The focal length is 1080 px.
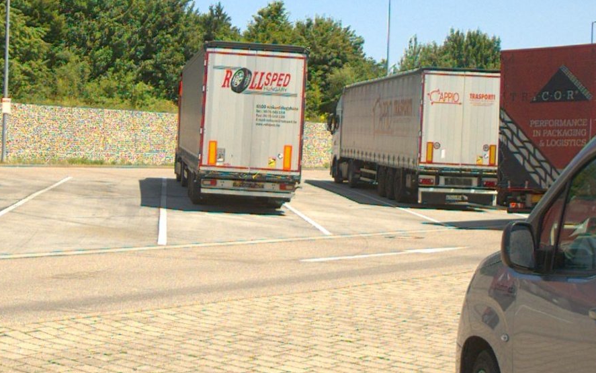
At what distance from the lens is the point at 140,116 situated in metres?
54.4

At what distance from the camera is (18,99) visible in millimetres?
50535

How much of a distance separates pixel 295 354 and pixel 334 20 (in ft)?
225

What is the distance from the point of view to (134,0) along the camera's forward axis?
2321 inches

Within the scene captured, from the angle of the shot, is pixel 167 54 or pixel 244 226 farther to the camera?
pixel 167 54

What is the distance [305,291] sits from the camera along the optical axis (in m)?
11.2

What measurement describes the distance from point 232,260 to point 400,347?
7704 millimetres

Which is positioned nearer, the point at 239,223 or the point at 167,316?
the point at 167,316

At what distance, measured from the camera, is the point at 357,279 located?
44.7ft

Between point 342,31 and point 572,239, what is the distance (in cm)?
6980

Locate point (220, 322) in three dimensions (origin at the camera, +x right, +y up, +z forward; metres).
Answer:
(-0.65, -1.09, 9.06)

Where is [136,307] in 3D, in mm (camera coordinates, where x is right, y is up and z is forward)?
(-1584, -1132, 10545)

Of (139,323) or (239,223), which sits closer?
(139,323)

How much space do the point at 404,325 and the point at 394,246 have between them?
1029cm

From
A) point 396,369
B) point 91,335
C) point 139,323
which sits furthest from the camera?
point 139,323

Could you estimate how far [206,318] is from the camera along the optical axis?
9.25m

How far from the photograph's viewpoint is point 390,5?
69935 mm

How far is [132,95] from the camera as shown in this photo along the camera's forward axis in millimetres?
57236

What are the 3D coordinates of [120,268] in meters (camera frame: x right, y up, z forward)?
(-2.37, -1.05, 14.43)

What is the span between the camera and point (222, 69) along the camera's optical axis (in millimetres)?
26465

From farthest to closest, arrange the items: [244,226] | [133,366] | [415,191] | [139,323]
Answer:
[415,191] → [244,226] → [139,323] → [133,366]

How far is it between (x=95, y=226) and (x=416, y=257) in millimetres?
7000

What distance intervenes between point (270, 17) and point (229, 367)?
64.0 metres
